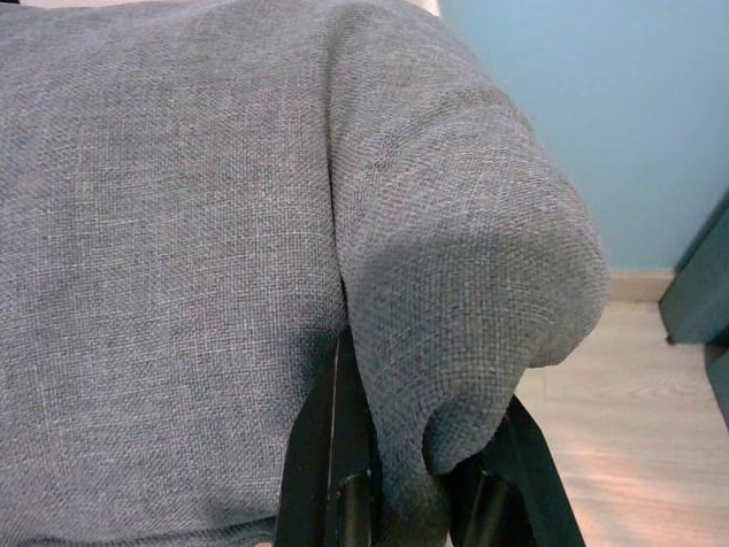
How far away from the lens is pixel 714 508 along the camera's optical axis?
57.8cm

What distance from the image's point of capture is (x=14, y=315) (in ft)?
0.322

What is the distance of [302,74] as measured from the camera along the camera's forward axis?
0.121m

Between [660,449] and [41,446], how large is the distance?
72.6 cm

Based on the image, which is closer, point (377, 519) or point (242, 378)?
point (377, 519)

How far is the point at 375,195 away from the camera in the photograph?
3.57 inches

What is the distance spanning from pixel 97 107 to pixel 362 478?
0.351 feet

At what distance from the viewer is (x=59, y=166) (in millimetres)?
107

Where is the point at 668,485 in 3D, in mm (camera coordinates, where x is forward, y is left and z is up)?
(593, -386, -269)

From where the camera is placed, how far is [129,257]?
102 millimetres

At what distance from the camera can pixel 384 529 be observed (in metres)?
0.071

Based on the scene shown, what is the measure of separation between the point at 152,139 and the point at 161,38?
35 millimetres

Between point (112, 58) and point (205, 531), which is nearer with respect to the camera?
point (205, 531)

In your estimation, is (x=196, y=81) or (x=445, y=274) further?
(x=196, y=81)

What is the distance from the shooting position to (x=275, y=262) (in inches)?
3.90

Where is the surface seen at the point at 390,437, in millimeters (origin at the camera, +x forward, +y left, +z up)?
(67, -4, -23)

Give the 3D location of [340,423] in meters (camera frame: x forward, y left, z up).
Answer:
(0.069, 0.003, -0.022)

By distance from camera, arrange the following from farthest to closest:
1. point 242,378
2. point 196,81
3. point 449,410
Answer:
point 196,81 → point 242,378 → point 449,410

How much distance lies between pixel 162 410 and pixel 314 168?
0.062 m

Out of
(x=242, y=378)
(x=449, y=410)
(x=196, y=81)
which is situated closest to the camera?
(x=449, y=410)

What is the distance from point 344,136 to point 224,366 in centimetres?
5.7

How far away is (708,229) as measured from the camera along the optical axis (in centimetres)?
64.8

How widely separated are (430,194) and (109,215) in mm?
73
